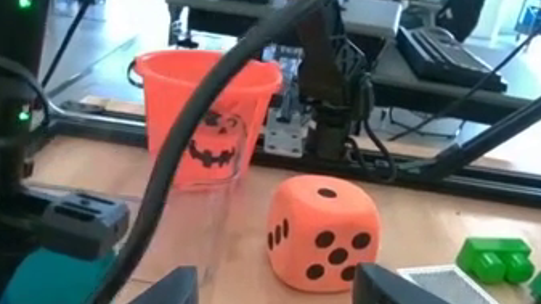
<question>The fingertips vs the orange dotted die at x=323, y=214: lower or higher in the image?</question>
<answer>lower</answer>
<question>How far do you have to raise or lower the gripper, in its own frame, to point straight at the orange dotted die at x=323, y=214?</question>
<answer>10.8 centimetres down</answer>
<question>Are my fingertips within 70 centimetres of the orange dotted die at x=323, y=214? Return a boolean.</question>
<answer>true</answer>
